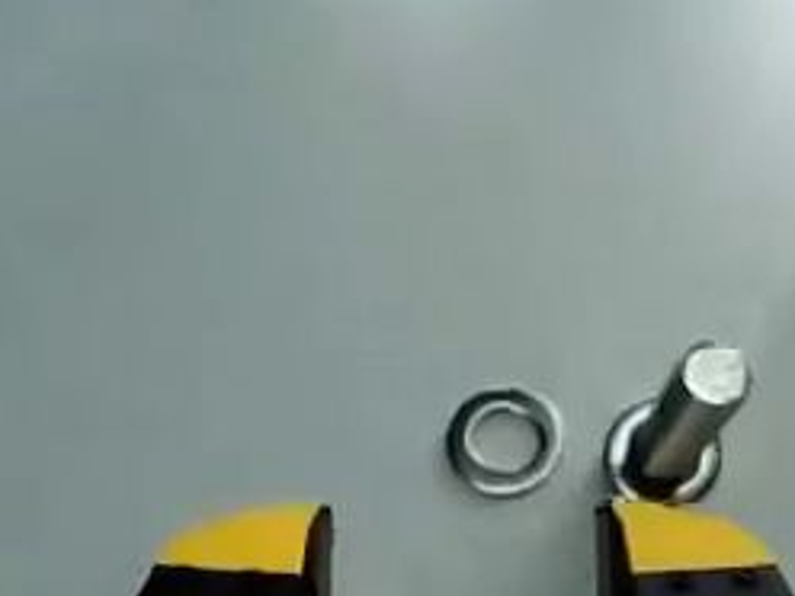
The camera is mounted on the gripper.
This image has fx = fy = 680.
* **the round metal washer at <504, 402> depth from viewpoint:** 21 cm
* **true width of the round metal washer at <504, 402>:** 4 cm
